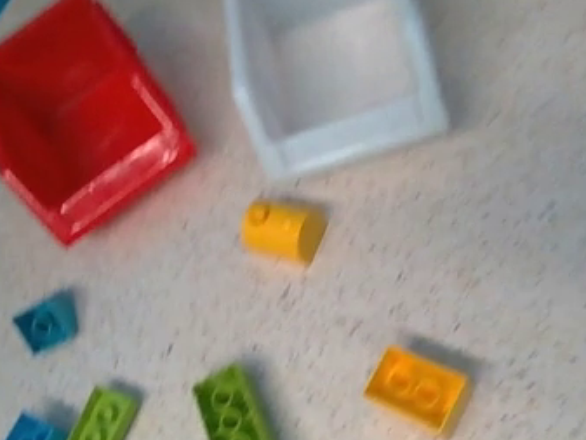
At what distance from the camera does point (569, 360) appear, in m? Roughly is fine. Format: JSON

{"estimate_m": 0.35}

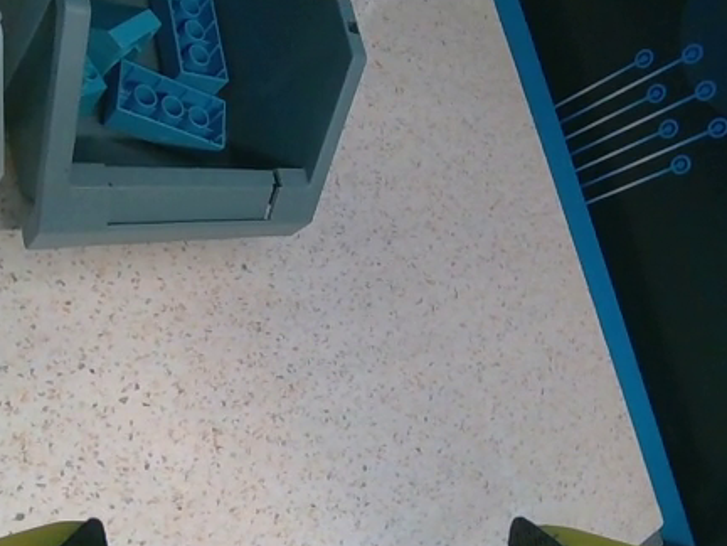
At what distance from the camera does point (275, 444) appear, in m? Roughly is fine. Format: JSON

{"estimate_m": 0.36}

